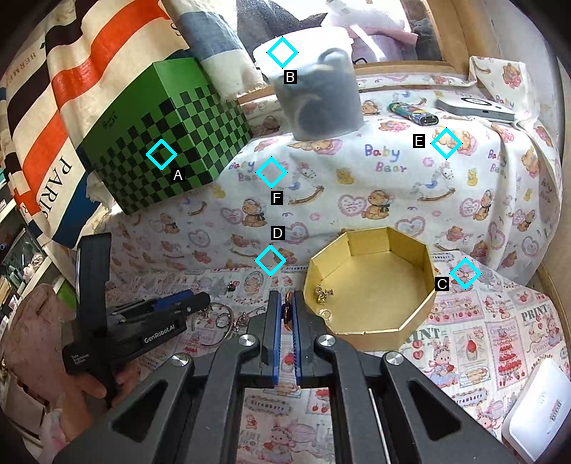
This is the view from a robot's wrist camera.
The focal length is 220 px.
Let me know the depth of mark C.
Roughly 185 mm from the viewpoint.

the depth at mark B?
Mark B sits about 134 mm away.

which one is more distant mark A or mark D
Mark D is farther.

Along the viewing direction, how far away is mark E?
That's 138 mm.

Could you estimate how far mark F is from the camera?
It's 203 mm away.

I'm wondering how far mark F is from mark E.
Looks like 168 mm.

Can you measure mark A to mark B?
About 147 mm apart.

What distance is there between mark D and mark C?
Roughly 250 mm.

